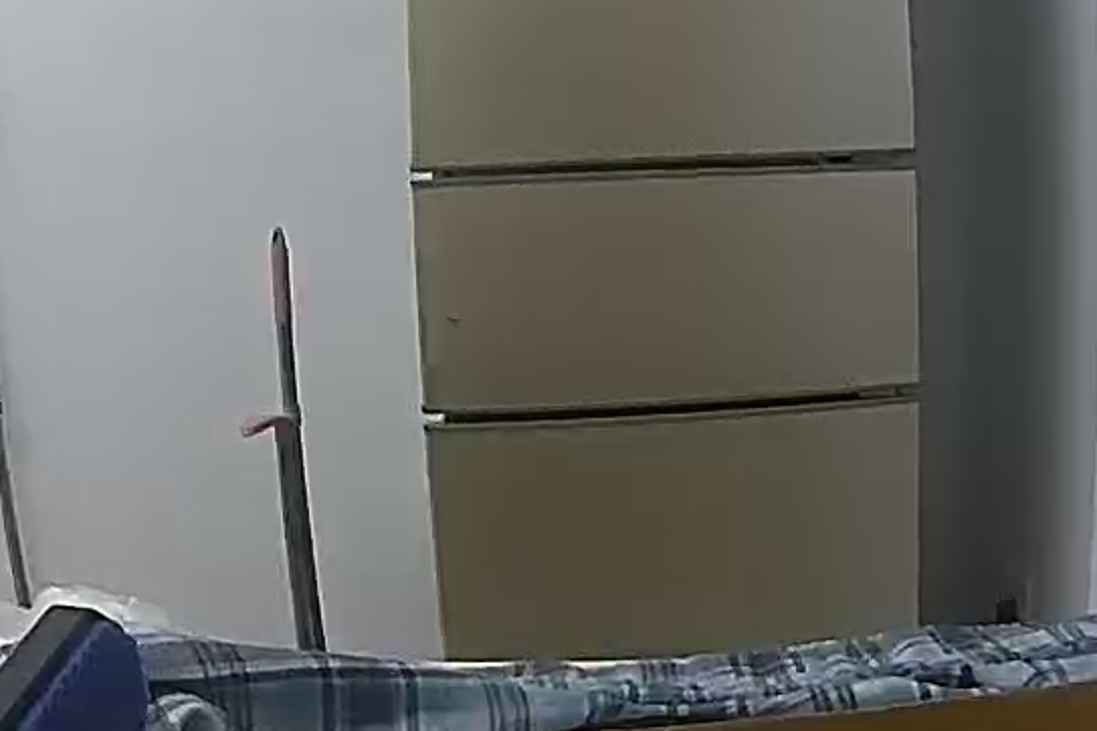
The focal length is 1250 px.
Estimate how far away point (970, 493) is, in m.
1.78
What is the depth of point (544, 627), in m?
1.28
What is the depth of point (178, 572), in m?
1.70
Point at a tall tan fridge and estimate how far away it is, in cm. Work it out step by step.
Location: (659, 7)
Edge pixels: (412, 60), (908, 44)
Span in pixels = √((908 − 412)² + (60 − 44)²) = 496 px
Real span ≈ 51.8 cm
Depth = focal length × real span ÷ span in pixels = 1250 × 51.8 ÷ 496 = 130.5 cm
